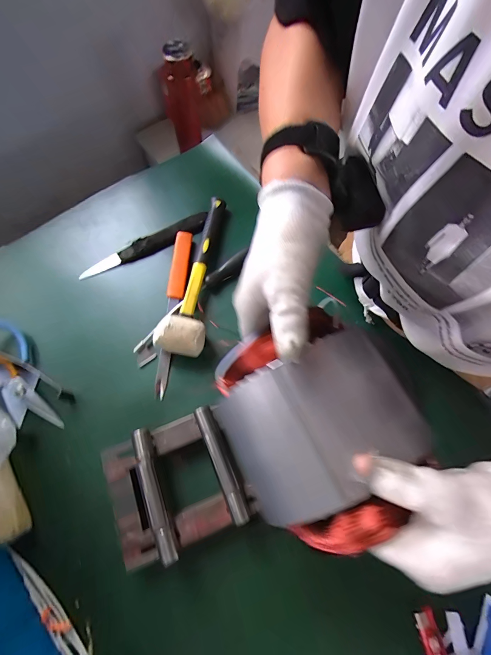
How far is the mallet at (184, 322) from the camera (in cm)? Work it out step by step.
Endpoints: (213, 198), (187, 357)
True size ~ 25.0 cm
Size in pixels = sqrt((213 - 187)**2 + (357 - 198)**2) = 161 px
Focal length ~ 300 px
Depth = focal length * true size / size in pixels = 300 * 25.0 / 161 = 46.6 cm
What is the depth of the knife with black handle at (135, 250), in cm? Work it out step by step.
Endpoints: (79, 276), (205, 220)
True size ~ 23.7 cm
Size in pixels = sqrt((205 - 79)**2 + (276 - 220)**2) = 138 px
Depth = focal length * true size / size in pixels = 300 * 23.7 / 138 = 51.5 cm
